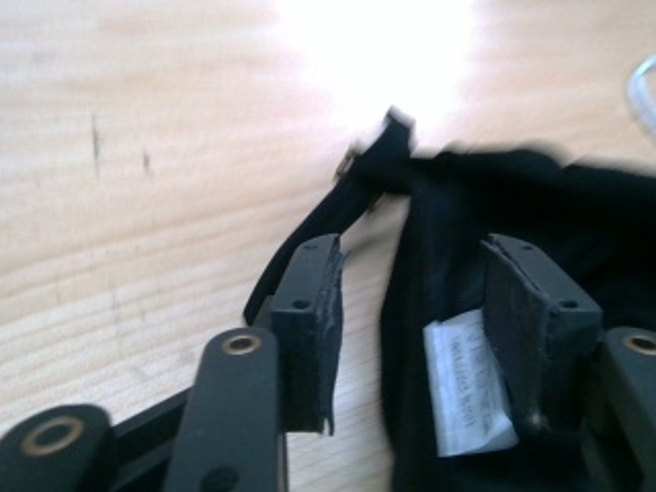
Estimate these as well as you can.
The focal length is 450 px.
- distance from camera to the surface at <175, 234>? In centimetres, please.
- approx. 19.5 centimetres
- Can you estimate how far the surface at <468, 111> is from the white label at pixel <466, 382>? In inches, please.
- approx. 8.2 inches
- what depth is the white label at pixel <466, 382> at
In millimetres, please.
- approx. 92 millimetres
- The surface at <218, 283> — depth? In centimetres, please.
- approx. 18.3 centimetres
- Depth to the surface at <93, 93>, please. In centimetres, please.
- approx. 24.0 centimetres
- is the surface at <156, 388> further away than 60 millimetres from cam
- yep
